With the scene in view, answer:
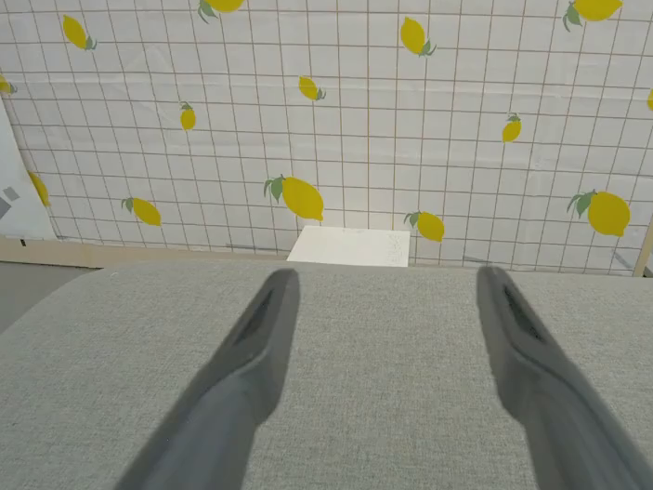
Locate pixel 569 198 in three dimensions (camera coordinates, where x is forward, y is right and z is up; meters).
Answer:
(0.833, 0.466, 0.090)

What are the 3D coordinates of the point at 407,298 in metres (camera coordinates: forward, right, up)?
(0.360, 0.065, -0.043)

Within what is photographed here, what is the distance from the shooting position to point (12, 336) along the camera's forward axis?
36.9cm

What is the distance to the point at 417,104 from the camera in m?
0.81

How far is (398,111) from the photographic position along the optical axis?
2.684 feet

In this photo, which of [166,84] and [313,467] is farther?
[166,84]

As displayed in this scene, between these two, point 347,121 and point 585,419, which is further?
point 347,121

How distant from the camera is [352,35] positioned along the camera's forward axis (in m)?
0.77

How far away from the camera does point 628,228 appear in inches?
33.00

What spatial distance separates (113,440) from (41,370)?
0.10 m

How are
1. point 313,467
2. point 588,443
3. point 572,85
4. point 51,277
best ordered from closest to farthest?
point 588,443, point 313,467, point 572,85, point 51,277

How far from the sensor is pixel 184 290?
0.40 m

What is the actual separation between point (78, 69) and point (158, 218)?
32.3cm

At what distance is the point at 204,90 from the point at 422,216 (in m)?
0.48

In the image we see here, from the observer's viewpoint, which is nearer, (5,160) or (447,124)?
(447,124)

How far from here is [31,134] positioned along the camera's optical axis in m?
0.98

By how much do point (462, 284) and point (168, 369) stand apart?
0.24 m

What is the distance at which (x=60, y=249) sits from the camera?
112.8 cm

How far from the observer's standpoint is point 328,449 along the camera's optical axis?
0.785 feet

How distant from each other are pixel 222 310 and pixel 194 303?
2.9 centimetres

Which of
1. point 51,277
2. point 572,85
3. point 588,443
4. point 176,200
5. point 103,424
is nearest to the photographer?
point 588,443

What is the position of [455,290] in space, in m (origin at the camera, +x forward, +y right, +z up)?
(0.369, 0.107, -0.038)

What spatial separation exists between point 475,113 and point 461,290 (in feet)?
1.73
